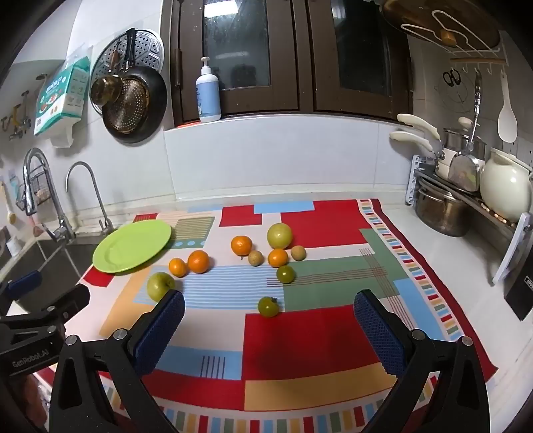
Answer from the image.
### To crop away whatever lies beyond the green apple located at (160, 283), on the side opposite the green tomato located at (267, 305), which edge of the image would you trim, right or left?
left

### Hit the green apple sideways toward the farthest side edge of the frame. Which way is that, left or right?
right

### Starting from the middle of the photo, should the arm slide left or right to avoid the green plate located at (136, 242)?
right

